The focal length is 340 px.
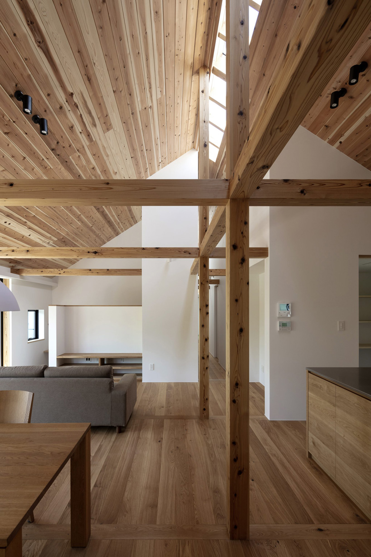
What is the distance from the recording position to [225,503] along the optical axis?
2.41m

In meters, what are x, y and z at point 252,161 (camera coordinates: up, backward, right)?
(0.56, -1.61, 0.32)

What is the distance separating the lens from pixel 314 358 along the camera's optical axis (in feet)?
13.7

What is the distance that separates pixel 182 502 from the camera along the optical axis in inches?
98.7

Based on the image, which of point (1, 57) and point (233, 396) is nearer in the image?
point (233, 396)

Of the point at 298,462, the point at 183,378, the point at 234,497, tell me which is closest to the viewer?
the point at 234,497

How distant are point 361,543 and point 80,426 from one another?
190 centimetres

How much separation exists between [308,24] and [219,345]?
8.17 metres

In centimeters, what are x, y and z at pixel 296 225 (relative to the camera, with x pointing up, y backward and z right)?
(67, -426, 141)

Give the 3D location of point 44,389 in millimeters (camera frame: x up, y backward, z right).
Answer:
(-1268, -3824, -1607)

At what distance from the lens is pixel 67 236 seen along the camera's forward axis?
22.3 ft

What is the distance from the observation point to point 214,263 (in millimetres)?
8625

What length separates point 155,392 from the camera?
5684mm

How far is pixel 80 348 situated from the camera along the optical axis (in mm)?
8398

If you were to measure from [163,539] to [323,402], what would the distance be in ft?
5.40

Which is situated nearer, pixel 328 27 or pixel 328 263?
pixel 328 27

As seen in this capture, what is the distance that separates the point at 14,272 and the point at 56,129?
4185 mm

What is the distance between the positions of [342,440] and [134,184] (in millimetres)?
2428

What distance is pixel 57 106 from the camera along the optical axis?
10.9 ft

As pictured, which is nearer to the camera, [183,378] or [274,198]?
[274,198]

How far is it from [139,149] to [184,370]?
4049 millimetres

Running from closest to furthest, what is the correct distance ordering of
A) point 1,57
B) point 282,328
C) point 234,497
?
point 234,497 → point 1,57 → point 282,328

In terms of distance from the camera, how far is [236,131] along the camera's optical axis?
2004 millimetres
